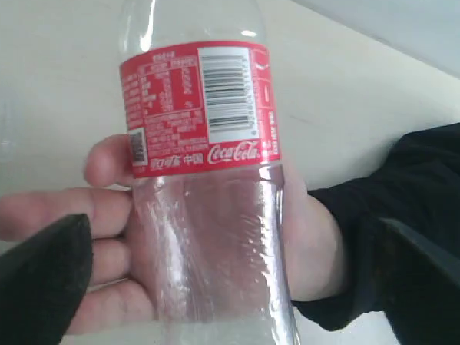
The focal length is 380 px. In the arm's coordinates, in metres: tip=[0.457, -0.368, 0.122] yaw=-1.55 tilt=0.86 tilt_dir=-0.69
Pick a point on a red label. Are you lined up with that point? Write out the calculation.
Red label: pixel (199, 98)
Going straight down, the gripper lands at: (228, 244)
Offset right in the image: about -0.016 m
Offset up in the image: about 0.045 m
Image right, in the arm's axes = (cos(yaw), sin(yaw)) = (cos(-1.55), sin(-1.55)) = (0.021, -1.000)
Image up, in the arm's axes = (-sin(yaw), cos(yaw)) = (1.000, 0.021)
Move = offset right * image right + offset up * image up = -0.016 * (0.021, -1.000) + 0.045 * (1.000, 0.021) = (0.045, 0.017) m
Target = tip + move = (0.457, -0.368) + (0.045, 0.017) = (0.502, -0.351) m
Length of the move = sqrt(0.045^2 + 0.017^2) = 0.048 m
Lined up (within 0.02 m)? 0.048 >= 0.02, so no
